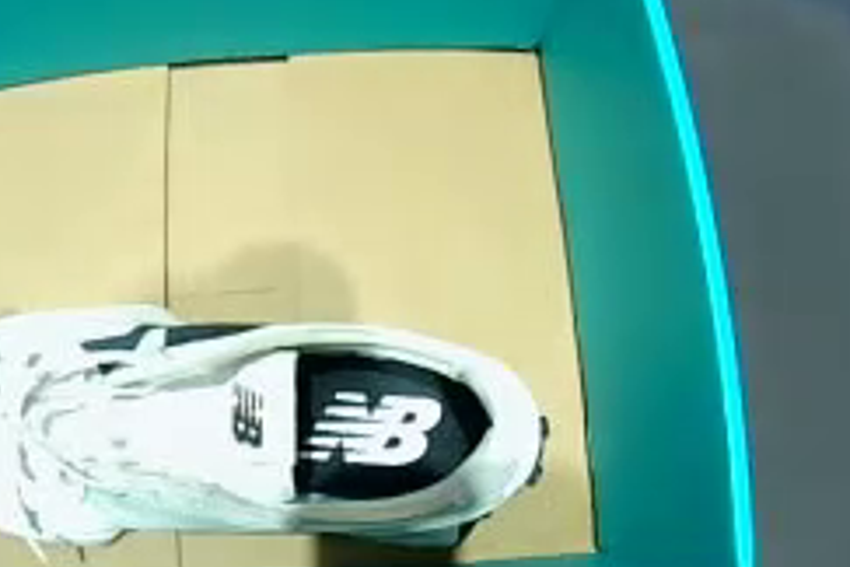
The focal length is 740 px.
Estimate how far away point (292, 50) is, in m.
0.372
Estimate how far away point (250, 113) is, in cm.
37.2
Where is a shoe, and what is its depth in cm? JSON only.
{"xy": [124, 418], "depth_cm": 25.7}
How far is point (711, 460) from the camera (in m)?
0.252
